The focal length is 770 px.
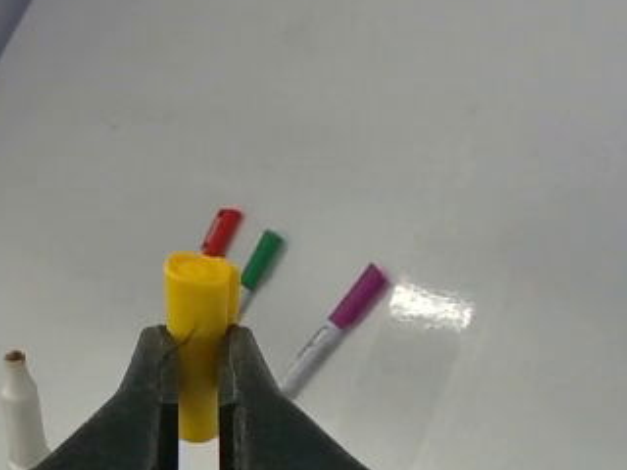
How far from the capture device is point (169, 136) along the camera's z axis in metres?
0.603

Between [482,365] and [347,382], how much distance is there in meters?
0.076

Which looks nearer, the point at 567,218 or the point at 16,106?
the point at 567,218

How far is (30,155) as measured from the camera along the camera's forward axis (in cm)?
68.3

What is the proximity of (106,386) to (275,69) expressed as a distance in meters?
0.263

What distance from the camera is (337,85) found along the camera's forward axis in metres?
0.545

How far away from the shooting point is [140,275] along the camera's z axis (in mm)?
549

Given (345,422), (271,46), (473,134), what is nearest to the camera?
(345,422)

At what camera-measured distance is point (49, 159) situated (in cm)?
66.4

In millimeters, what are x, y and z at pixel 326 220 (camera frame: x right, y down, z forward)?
(7, -9, 497)

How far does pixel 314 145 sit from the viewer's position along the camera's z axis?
20.83 inches

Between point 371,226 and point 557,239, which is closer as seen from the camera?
point 557,239

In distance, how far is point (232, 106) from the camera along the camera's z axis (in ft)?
1.920

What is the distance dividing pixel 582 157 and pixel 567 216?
0.035m

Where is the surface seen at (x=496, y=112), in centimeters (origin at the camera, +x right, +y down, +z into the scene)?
(10.6, -7.2, 47.6)

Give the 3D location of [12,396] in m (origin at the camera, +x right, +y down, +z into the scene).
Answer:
(-0.069, 0.037, 0.167)

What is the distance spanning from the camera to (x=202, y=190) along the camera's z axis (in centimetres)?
55.9

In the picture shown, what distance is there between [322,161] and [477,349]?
171 millimetres

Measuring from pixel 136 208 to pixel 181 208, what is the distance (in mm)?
45

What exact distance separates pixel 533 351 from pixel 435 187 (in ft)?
0.386

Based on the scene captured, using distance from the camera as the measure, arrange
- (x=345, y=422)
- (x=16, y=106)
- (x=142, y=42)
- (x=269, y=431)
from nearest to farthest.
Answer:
1. (x=269, y=431)
2. (x=345, y=422)
3. (x=142, y=42)
4. (x=16, y=106)

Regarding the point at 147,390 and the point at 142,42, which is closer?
the point at 147,390

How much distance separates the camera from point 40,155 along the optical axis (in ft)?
2.218
